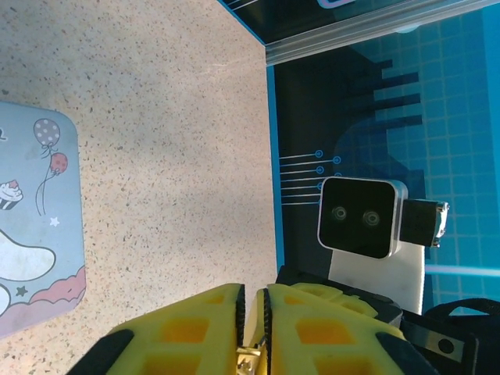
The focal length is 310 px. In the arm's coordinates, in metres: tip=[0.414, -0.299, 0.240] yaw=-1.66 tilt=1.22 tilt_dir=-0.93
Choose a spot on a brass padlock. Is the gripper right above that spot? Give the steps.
Brass padlock: pixel (250, 360)
Going straight down, the gripper lands: left of the picture
Offset right in the picture ≈ 0.002 m
Offset up in the picture ≈ -0.019 m
Picture right, in the arm's axes = (cos(yaw), sin(yaw)) = (cos(-1.66), sin(-1.66)) = (-0.089, -0.996)
Picture up, in the arm's axes = (-sin(yaw), cos(yaw)) = (0.996, -0.089)
Move = offset right × picture right + offset up × picture up = 0.002 × (-0.089, -0.996) + (-0.019) × (0.996, -0.089) = (-0.019, 0.000) m
Goal = tip + move = (0.414, -0.299) + (-0.019, 0.000) = (0.395, -0.299) m
Distance to move = √((-0.019)² + 0.000²) = 0.019 m
Lined up (within 0.02 m)? 0.019 < 0.02, so yes
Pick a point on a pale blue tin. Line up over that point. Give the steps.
Pale blue tin: pixel (31, 235)
Going straight down, the gripper lands: left of the picture
Offset right in the picture ≈ 0.012 m
Offset up in the picture ≈ 0.022 m
Picture right, in the arm's axes = (cos(yaw), sin(yaw)) = (cos(-1.66), sin(-1.66)) = (-0.089, -0.996)
Picture up, in the arm's axes = (-sin(yaw), cos(yaw)) = (0.996, -0.089)
Move = offset right × picture right + offset up × picture up = 0.012 × (-0.089, -0.996) + 0.022 × (0.996, -0.089) = (0.021, -0.014) m
Goal = tip + move = (0.414, -0.299) + (0.021, -0.014) = (0.435, -0.313) m
Distance to move = √(0.021² + (-0.014)²) = 0.025 m
Already lined up (within 0.02 m)? 0.025 ≥ 0.02, so no
